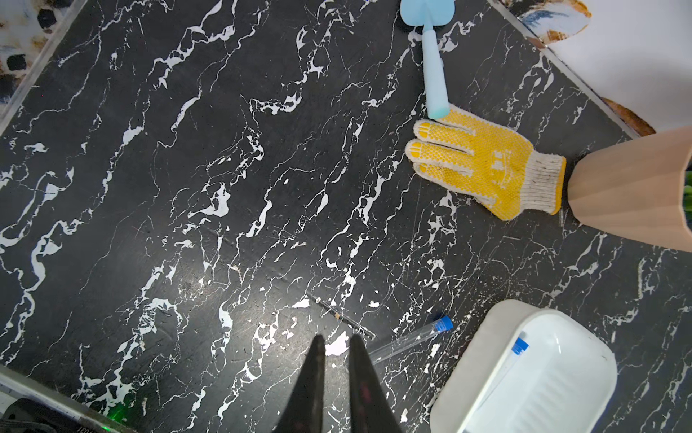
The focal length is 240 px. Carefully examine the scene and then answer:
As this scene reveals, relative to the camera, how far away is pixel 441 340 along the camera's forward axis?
13.74 inches

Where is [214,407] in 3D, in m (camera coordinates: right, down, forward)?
(-0.161, 0.240, 0.316)

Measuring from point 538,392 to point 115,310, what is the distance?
1.942 ft

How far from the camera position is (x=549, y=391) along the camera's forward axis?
353 mm

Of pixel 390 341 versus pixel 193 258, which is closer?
pixel 193 258

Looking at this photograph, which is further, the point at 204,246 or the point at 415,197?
the point at 415,197

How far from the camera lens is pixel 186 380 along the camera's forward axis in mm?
310

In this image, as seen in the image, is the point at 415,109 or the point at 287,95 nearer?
the point at 287,95

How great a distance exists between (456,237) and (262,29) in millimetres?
359

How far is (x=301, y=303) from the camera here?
0.32m

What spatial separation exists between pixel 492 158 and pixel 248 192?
1.075 ft

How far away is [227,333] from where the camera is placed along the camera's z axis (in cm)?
31.2

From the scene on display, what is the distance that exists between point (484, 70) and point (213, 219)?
405 millimetres

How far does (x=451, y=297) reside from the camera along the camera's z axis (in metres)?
0.35

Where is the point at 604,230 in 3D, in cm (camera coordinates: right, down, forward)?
(37.5, 2.5, 33.9)

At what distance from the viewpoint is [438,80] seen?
0.977 ft

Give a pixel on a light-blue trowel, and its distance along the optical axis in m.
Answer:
(434, 67), 0.300 m

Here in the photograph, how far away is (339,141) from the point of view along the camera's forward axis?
1.031 ft

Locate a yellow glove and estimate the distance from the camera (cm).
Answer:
(483, 165), 32.4 cm
